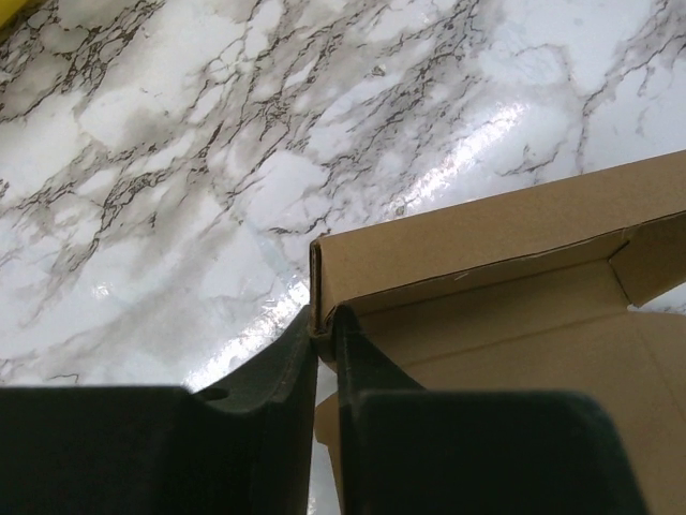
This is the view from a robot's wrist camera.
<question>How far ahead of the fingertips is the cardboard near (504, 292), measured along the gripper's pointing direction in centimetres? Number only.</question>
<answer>3.0</answer>
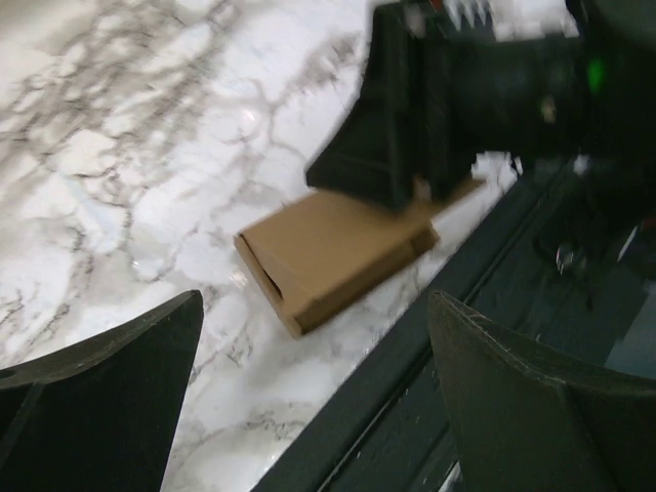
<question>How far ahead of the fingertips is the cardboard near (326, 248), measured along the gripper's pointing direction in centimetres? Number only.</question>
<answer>6.8</answer>
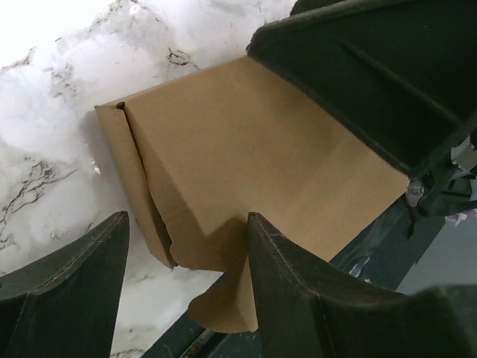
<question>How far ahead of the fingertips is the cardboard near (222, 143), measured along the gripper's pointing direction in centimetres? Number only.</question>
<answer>3.0</answer>
